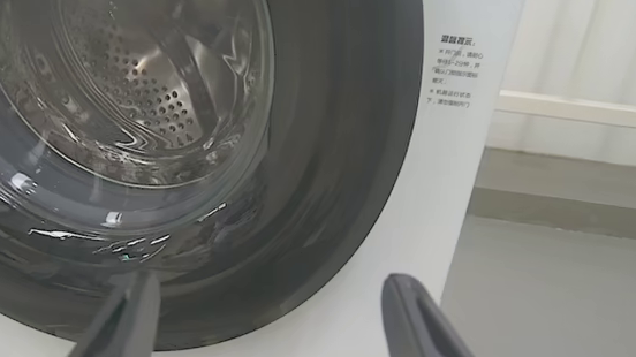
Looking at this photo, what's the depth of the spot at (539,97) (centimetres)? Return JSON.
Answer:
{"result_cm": 134.2}
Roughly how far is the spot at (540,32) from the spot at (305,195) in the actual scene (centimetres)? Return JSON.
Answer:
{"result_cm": 110.3}
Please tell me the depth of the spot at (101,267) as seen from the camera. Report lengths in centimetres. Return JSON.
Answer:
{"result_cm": 44.5}
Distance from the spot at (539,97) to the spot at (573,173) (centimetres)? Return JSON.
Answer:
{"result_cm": 20.4}
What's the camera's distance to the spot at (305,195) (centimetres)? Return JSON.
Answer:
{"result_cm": 39.8}
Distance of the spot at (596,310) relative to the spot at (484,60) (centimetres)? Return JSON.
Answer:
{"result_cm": 78.4}
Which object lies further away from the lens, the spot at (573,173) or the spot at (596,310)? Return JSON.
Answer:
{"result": "spot at (573,173)"}
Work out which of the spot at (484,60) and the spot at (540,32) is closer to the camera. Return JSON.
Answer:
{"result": "spot at (484,60)"}
